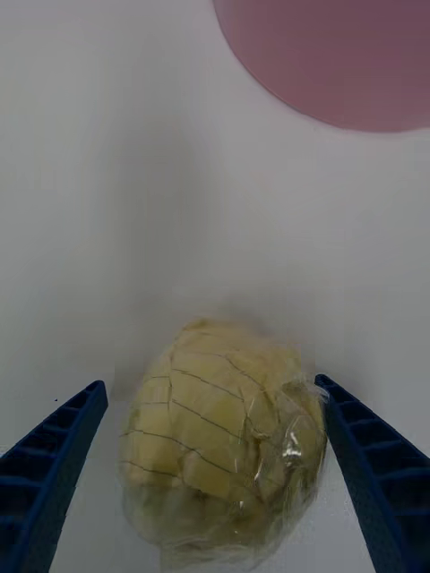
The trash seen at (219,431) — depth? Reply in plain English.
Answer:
The distance between the lens and the trash seen at (219,431) is 8.7 centimeters.
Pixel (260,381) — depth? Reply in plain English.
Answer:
The distance between the lens and pixel (260,381) is 9.1 centimeters.
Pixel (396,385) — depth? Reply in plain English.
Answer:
The distance between the lens and pixel (396,385) is 13.9 centimeters.
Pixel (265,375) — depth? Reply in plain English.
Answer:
The distance between the lens and pixel (265,375) is 9.3 centimeters.
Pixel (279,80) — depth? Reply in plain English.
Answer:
The distance between the lens and pixel (279,80) is 14.7 centimeters.
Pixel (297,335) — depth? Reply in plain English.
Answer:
The distance between the lens and pixel (297,335) is 14.1 centimeters.
